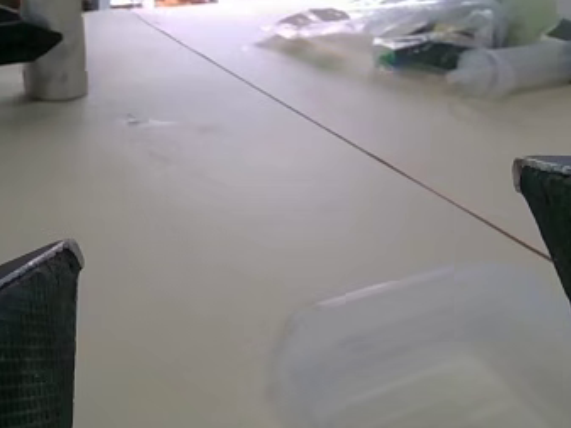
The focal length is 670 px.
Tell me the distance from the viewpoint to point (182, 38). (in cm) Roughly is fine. ~66 centimetres.
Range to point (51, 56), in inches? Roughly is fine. ~18 inches.
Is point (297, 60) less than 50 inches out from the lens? Yes.
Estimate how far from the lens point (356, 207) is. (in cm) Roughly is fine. ~39 centimetres.
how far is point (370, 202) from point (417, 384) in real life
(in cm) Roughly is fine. ~16 centimetres.
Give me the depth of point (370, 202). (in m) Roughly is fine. ~0.40 metres.
